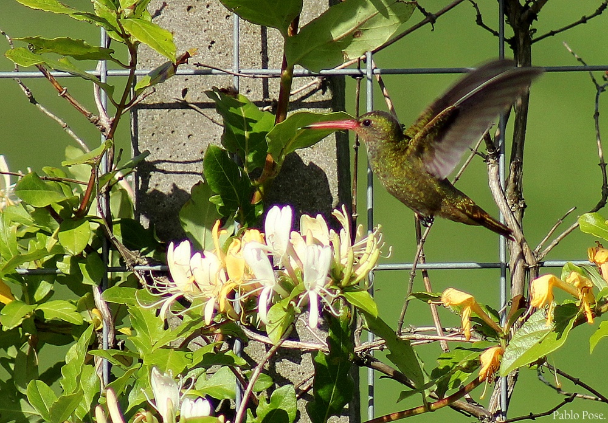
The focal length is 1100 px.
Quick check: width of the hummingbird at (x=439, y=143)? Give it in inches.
Roughly 3.1 in

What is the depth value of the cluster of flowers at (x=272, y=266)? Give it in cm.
Roughly 39.5 cm

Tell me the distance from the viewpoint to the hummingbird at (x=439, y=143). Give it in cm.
Roughly 46.7 cm

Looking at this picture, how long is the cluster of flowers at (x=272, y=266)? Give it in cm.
Roughly 8.2 cm

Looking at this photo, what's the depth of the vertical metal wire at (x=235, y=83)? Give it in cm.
Roughly 45.8 cm

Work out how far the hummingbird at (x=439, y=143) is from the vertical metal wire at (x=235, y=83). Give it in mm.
Roughly 90 mm

